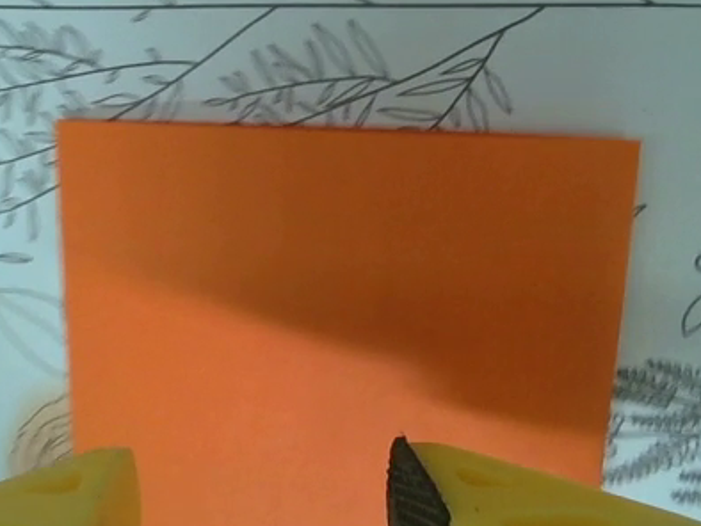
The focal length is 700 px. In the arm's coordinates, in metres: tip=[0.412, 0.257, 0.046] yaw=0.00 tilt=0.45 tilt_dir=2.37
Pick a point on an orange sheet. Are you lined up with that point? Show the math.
Orange sheet: pixel (292, 299)
Spot straight below the gripper: (319, 395)
Gap right in the picture ≈ -0.005 m
Gap up in the picture ≈ 0.017 m
Picture right, in the arm's axes = (cos(yaw), sin(yaw)) = (cos(0.00), sin(0.00)) = (1.000, 0.000)
Picture up, in the arm's axes = (-sin(yaw), cos(yaw)) = (0.000, 1.000)
Move = gap right · picture right + gap up · picture up = -0.005 · (1.000, 0.000) + 0.017 · (0.000, 1.000) = (-0.005, 0.017) m
New position = tip + move = (0.412, 0.257) + (-0.005, 0.017) = (0.407, 0.274) m
Distance to move = √((-0.005)² + 0.017²) = 0.018 m
Lined up (within 0.02 m)? 0.018 < 0.02, so yes
